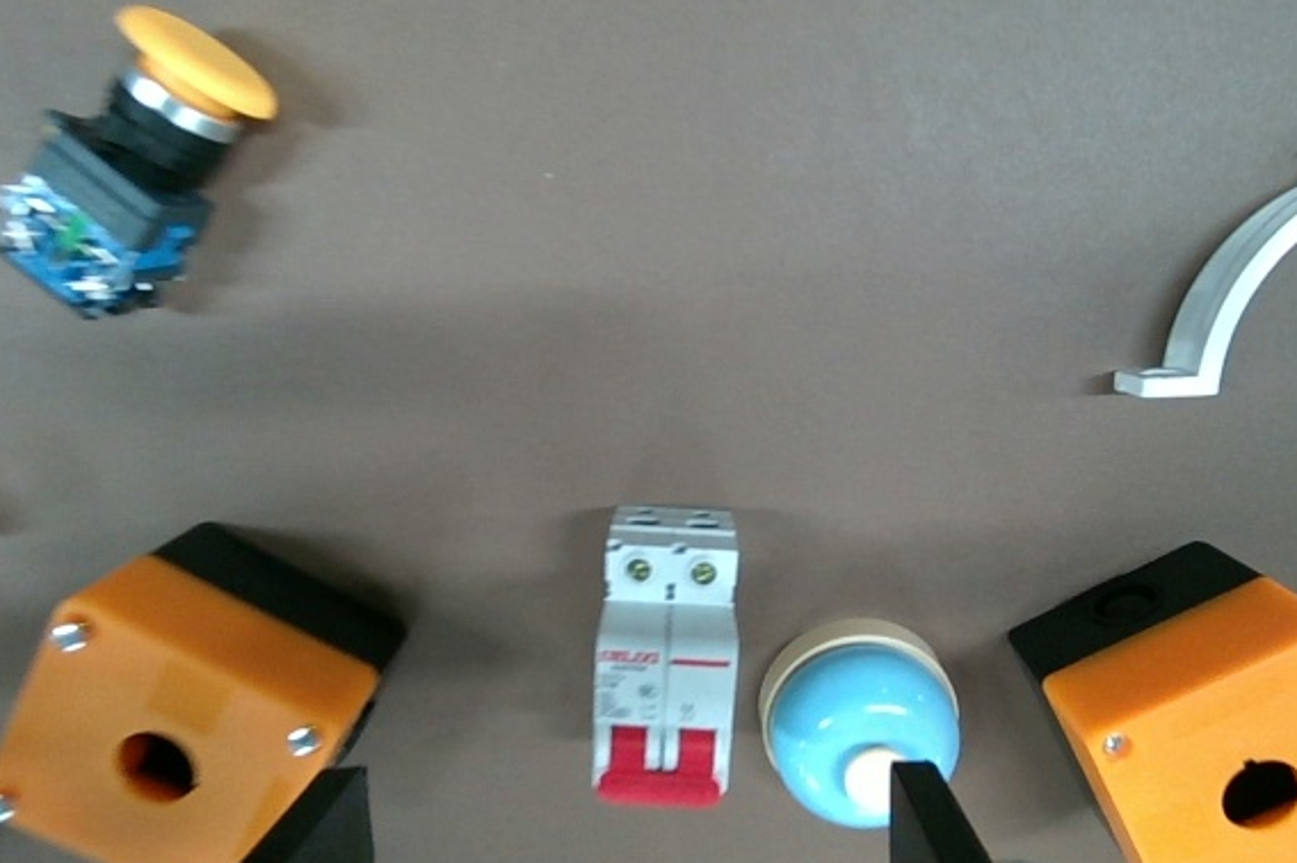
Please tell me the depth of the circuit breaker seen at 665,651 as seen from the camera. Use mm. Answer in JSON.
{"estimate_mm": 222}

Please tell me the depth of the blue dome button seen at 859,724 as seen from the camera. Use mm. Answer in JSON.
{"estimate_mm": 257}

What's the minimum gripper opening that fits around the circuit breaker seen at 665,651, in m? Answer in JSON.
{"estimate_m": 0.036}

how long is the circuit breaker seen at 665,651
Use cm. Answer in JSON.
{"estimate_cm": 8.2}

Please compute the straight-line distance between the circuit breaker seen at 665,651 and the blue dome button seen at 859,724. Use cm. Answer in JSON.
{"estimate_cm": 7.2}

